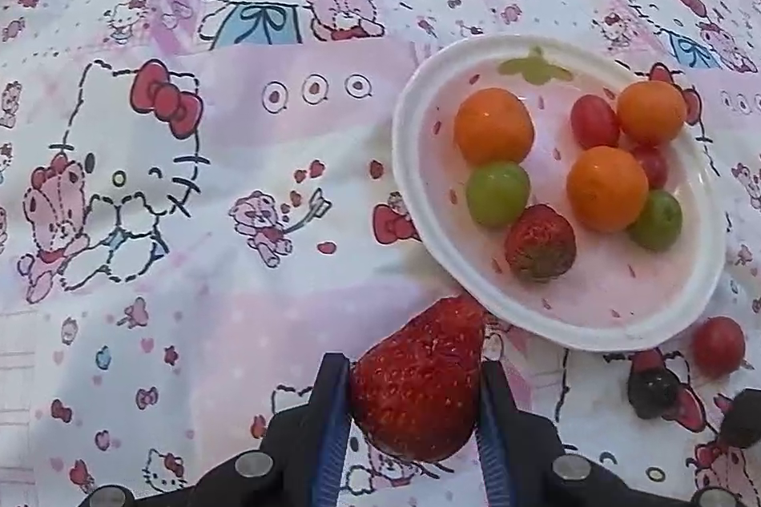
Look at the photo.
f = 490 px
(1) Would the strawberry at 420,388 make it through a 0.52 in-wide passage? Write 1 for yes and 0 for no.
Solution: 0
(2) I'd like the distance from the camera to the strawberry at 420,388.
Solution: I'd estimate 4.0 in.
